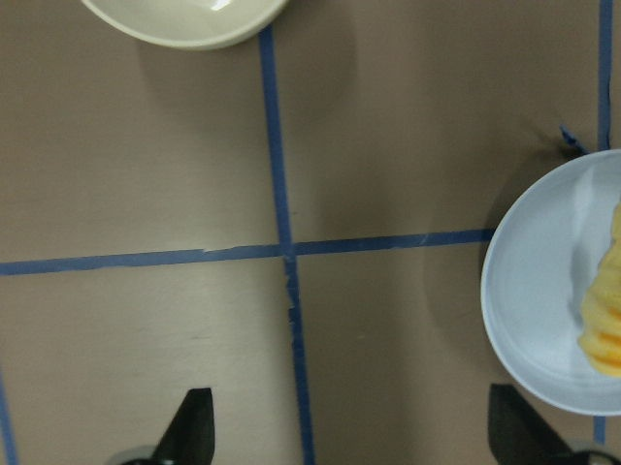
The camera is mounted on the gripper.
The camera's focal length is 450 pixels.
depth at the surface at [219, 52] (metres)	0.321
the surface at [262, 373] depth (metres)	0.356
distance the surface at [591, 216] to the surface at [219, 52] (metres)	0.303
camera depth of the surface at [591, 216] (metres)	0.344
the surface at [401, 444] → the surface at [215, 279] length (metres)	0.202
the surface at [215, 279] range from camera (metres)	0.344
